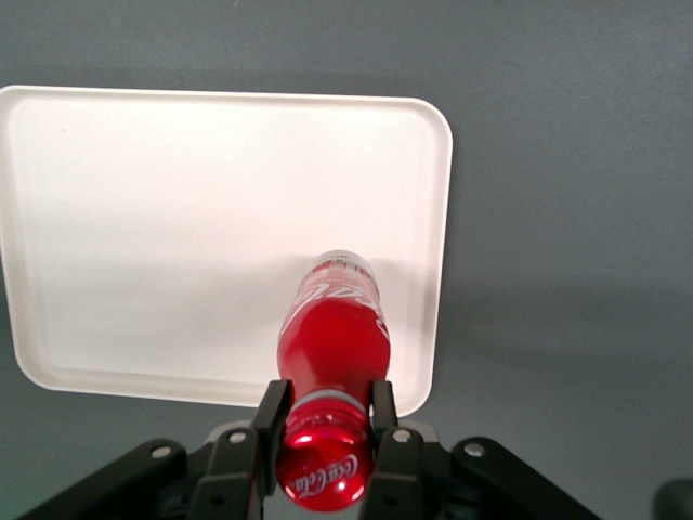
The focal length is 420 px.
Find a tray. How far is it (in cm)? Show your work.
Location: (167, 217)
Opposite edges: (214, 402), (226, 94)
Apparent size = √((226 - 214)² + (402 - 94)²) = 308 px
Actual size ≈ 26.8 cm
Depth = focal length · actual size / apparent size = 420 · 26.8 / 308 = 36.5 cm
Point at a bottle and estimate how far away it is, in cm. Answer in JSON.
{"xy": [332, 351], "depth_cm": 16.2}
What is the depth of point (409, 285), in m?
0.352
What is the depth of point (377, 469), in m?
0.089
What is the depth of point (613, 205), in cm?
33.2
